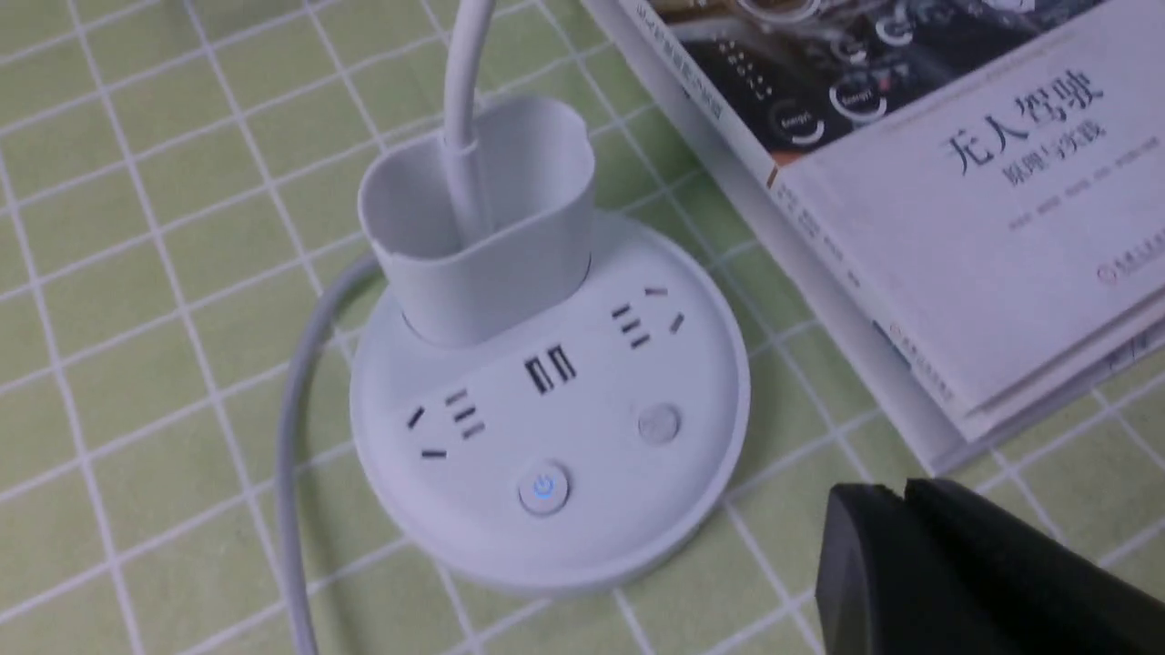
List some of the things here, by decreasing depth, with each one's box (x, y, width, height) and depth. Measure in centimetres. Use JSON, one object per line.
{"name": "white book", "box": [620, 0, 545, 439], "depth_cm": 30.1}
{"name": "white book", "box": [584, 0, 581, 475], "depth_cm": 28.4}
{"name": "white round power strip", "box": [350, 215, 400, 381], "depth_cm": 25.8}

